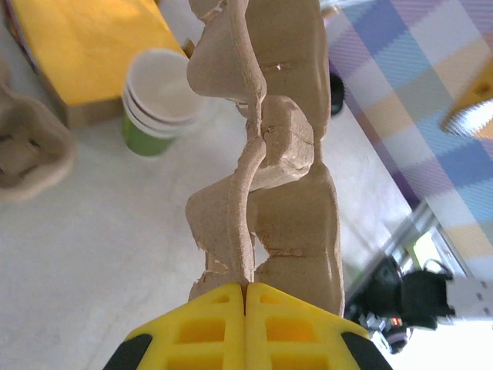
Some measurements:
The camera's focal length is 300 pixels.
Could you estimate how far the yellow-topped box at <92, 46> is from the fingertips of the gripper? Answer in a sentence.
It measures 44.0 centimetres.
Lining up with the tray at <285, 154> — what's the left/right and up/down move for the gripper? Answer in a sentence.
Slide 1.7 centimetres to the right and 3.0 centimetres up.
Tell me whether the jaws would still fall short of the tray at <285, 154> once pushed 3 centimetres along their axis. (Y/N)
Y
